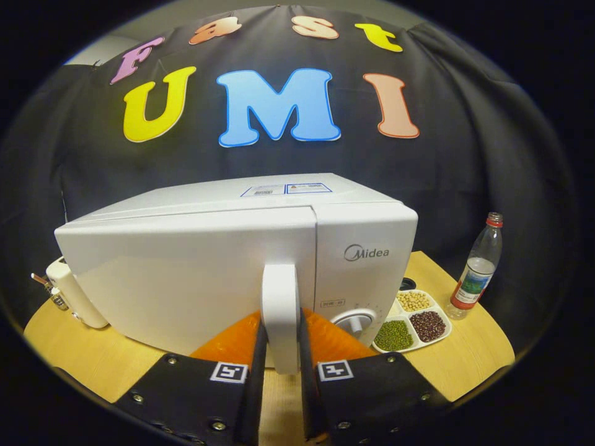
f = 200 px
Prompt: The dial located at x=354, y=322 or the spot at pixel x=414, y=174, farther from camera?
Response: the spot at pixel x=414, y=174

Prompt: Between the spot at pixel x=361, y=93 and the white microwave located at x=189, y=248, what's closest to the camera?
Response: the white microwave located at x=189, y=248

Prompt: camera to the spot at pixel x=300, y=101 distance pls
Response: 487mm

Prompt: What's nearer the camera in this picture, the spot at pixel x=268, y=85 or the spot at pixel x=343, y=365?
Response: the spot at pixel x=343, y=365

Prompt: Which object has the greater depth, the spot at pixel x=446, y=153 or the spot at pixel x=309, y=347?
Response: the spot at pixel x=446, y=153

